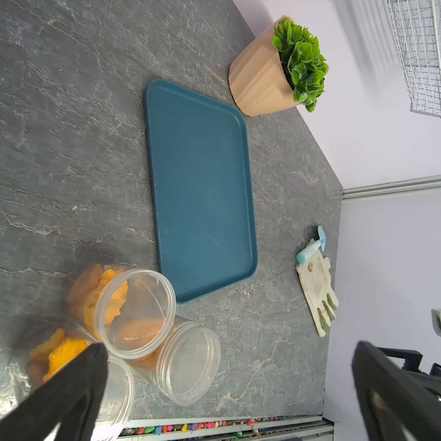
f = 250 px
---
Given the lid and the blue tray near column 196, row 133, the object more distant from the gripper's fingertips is the blue tray.
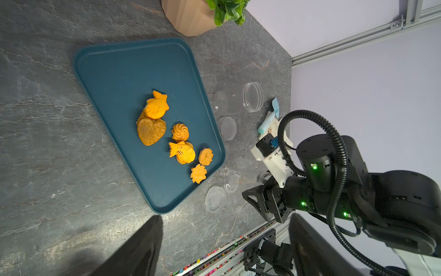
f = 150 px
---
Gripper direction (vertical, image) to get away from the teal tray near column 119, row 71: down.
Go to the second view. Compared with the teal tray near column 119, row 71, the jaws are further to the right in the image.
